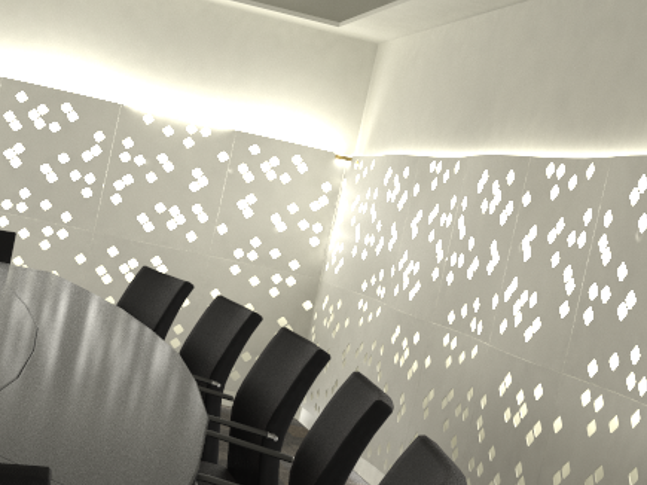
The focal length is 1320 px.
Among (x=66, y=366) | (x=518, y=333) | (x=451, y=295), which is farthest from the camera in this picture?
(x=451, y=295)

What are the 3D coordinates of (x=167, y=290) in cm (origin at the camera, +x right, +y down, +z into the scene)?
(-53, 16, 447)

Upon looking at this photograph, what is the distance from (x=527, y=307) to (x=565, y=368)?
0.37m

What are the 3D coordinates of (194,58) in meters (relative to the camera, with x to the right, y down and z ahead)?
(-0.66, -0.94, 6.73)

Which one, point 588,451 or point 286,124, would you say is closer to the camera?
point 588,451

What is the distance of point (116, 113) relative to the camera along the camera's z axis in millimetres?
6505

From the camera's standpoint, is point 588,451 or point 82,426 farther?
point 588,451

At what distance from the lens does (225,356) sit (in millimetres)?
3669

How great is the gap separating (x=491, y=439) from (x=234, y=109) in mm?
2983

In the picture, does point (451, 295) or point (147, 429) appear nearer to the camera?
point (147, 429)

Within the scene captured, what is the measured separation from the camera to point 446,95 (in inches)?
225

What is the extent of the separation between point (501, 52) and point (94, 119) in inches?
88.3

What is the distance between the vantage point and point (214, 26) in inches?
265

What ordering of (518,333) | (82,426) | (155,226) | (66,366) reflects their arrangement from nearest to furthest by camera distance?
(82,426), (66,366), (518,333), (155,226)

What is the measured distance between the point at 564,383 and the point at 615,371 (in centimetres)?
27

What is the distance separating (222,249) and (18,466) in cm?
547

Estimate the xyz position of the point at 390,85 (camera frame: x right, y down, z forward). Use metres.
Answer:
(0.33, -0.78, 6.58)

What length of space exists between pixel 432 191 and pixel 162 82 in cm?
187

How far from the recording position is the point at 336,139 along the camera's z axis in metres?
6.94

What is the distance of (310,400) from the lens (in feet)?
21.6

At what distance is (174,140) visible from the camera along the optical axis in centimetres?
660

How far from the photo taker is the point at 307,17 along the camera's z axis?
6.62m

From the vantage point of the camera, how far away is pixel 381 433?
5.42m
